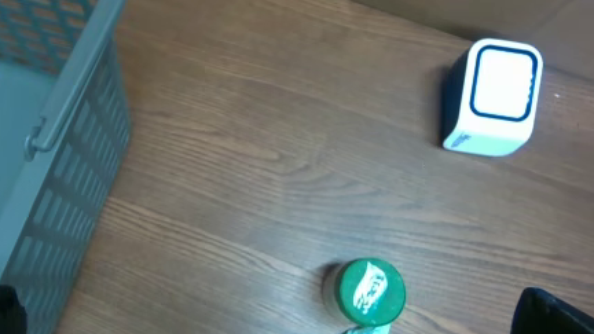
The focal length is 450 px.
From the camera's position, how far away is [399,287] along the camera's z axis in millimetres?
451

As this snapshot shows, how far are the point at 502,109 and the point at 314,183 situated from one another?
0.775 ft

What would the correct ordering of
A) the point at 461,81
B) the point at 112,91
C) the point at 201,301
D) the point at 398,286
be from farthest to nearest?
the point at 461,81 → the point at 201,301 → the point at 398,286 → the point at 112,91

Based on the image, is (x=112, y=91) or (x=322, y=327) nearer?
(x=112, y=91)

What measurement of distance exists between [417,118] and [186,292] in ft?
1.194

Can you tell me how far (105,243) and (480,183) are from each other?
46.6 centimetres

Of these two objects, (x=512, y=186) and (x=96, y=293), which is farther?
(x=512, y=186)

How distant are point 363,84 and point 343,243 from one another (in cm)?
21.5

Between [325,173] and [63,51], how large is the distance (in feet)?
1.087

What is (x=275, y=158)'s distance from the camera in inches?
22.02

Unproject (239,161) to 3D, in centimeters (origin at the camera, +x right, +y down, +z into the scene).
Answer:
(-7.2, -0.7, 55.1)

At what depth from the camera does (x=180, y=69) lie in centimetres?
57.5

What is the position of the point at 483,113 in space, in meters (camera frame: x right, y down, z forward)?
(0.216, -0.063, 0.544)

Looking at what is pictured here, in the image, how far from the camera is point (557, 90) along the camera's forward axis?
647mm

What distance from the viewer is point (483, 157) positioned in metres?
0.601

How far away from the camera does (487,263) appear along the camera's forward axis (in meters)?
0.561

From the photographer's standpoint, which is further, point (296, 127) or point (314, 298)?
point (296, 127)

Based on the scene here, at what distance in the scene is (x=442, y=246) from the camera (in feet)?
1.832

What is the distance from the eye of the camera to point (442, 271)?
0.550 metres

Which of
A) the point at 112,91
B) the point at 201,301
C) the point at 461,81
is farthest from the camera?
the point at 461,81

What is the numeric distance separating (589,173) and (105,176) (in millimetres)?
600

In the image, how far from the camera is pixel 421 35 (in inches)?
25.31

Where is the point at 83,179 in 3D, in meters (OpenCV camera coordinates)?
(-0.187, 0.011, 0.375)
